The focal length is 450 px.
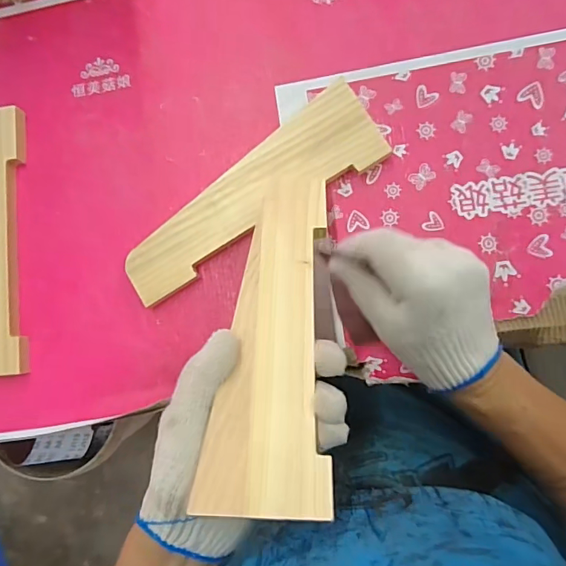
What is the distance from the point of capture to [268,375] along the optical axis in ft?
0.929

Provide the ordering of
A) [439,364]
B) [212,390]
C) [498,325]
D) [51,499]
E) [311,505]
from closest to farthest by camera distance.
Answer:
1. [311,505]
2. [212,390]
3. [439,364]
4. [498,325]
5. [51,499]

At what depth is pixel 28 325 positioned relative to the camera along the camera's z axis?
0.407 metres

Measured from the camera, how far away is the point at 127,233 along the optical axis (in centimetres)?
40.5

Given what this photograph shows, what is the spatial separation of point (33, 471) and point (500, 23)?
3.322ft

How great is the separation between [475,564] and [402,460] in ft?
0.592

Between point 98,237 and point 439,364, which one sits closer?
point 439,364

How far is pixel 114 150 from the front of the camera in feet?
1.358

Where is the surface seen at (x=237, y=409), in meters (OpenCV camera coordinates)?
(-0.028, 0.077, 0.273)

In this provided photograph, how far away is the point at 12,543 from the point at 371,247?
1.322m

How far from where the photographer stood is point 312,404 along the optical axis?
0.894 ft

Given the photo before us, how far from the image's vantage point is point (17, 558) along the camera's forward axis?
1.137 metres

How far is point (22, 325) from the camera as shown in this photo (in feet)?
1.331

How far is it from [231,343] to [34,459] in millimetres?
730

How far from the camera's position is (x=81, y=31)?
1.378 ft

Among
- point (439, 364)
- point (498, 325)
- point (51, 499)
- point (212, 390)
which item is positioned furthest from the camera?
point (51, 499)

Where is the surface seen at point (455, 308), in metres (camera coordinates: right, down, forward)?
(0.114, 0.017, 0.301)

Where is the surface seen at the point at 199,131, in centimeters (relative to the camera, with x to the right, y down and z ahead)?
(-7.6, -13.8, 40.7)

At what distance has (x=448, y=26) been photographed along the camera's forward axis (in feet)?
1.303

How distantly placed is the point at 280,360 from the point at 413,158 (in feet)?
0.710

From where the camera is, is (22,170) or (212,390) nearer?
(212,390)

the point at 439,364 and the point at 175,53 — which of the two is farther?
the point at 175,53

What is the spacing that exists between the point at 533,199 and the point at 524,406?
0.176m
